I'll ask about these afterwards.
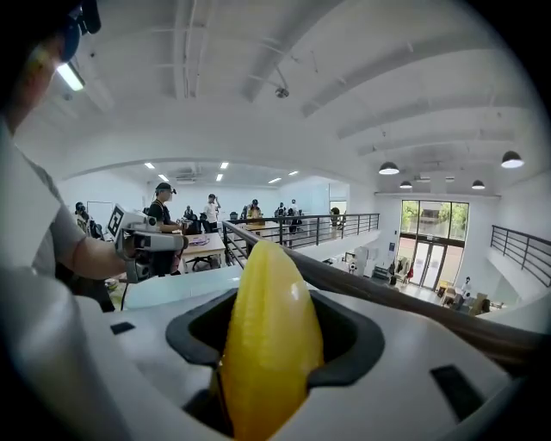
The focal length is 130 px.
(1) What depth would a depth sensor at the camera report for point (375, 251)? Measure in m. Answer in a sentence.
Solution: Looking through the camera, point (375, 251) is about 6.18 meters away.
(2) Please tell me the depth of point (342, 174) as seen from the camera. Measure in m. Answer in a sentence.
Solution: Point (342, 174) lies at roughly 3.82 meters from the camera.
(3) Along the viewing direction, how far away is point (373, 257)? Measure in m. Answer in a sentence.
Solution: The distance from the camera to point (373, 257) is 6.29 meters.
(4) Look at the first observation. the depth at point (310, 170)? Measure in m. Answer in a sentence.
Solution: Point (310, 170) has a depth from the camera of 3.23 meters.
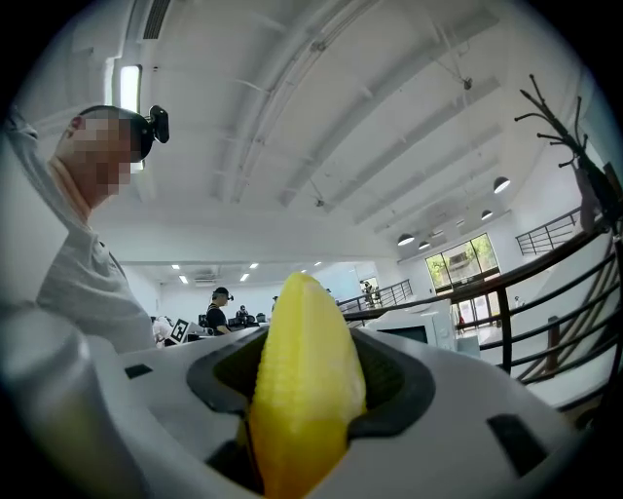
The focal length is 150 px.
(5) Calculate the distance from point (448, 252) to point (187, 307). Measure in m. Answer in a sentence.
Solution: The estimated distance from point (187, 307) to point (448, 252) is 12.04 meters.
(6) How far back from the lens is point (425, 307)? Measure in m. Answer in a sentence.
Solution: From the lens, point (425, 307) is about 0.67 meters away.
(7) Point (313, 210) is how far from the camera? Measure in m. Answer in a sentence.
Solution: Point (313, 210) has a depth from the camera of 4.11 meters.
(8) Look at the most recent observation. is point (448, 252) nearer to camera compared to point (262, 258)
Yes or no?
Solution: No
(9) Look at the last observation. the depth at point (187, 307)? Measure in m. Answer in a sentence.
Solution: The camera is separated from point (187, 307) by 4.95 meters.
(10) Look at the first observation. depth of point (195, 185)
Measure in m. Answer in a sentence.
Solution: The picture puts point (195, 185) at a depth of 5.89 meters.
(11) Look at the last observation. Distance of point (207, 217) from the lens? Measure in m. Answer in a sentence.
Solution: Point (207, 217) sits 2.43 meters from the camera.
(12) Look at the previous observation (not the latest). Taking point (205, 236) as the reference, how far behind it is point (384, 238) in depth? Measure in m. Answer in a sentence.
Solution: Subtracting the depth of point (205, 236) from that of point (384, 238) gives 3.79 meters.
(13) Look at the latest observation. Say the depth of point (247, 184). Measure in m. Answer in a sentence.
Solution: Looking through the camera, point (247, 184) is about 2.36 meters away.
